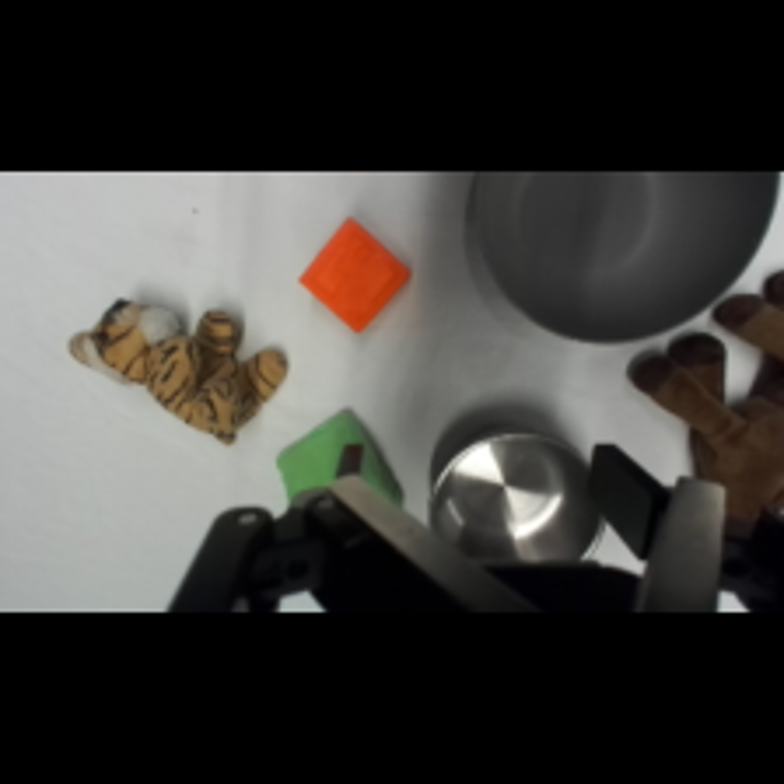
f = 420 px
the orange block at 355,274 width, estimated: 5.3 cm
depth reading for the green block at 313,460: 34.9 cm
